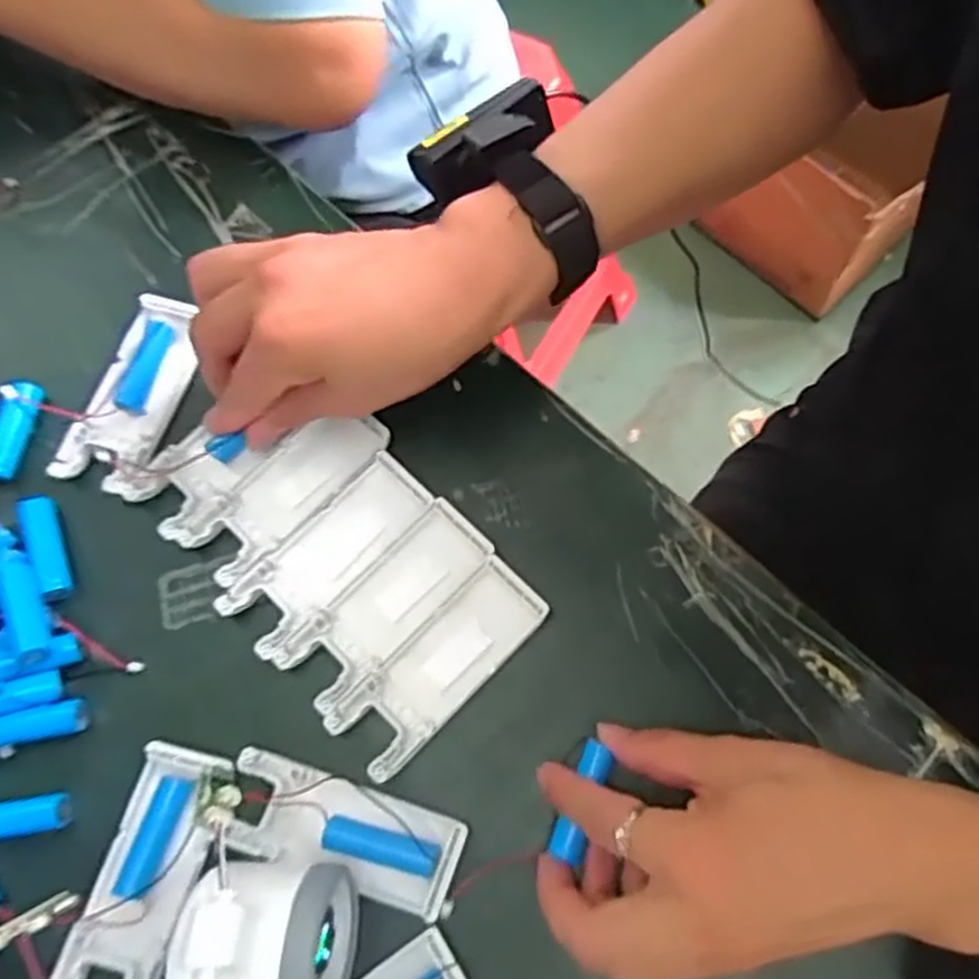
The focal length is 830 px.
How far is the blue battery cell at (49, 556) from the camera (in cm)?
39.1
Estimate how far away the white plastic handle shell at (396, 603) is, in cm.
38.6
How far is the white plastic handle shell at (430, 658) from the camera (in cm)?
37.7
